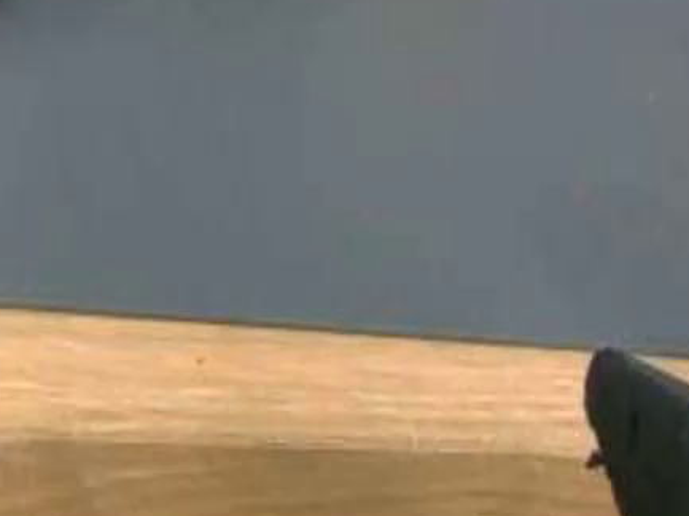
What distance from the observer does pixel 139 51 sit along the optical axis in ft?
0.91

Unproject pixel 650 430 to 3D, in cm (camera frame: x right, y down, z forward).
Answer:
(4.3, 1.9, 11.7)

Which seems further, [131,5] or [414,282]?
[131,5]

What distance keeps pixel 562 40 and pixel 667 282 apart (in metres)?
0.16

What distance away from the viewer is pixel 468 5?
1.265ft

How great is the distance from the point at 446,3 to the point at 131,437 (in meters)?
0.27

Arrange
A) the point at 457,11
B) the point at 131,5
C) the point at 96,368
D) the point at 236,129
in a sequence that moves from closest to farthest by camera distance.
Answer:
1. the point at 96,368
2. the point at 236,129
3. the point at 131,5
4. the point at 457,11

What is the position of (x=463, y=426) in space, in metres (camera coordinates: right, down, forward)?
(0.027, 0.029, 0.181)

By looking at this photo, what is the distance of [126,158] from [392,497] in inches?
4.34

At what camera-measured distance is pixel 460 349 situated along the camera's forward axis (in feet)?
0.66

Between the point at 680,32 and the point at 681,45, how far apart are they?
1.4cm

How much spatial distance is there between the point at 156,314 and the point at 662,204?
180mm

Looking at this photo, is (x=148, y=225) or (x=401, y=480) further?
(x=148, y=225)

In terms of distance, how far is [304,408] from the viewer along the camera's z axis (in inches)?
6.77

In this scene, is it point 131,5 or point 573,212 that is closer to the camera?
point 573,212

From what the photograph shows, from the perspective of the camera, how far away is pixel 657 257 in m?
0.25

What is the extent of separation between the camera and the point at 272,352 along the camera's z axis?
182 millimetres

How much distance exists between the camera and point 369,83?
30.1 centimetres

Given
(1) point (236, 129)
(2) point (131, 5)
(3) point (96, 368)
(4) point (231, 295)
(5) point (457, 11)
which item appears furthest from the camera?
(5) point (457, 11)

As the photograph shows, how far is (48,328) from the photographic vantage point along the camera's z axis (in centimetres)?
16.9

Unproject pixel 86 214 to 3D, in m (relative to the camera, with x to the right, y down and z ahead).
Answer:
(-0.069, -0.009, 0.203)

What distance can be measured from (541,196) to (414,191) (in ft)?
0.15

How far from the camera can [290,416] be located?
0.17 metres
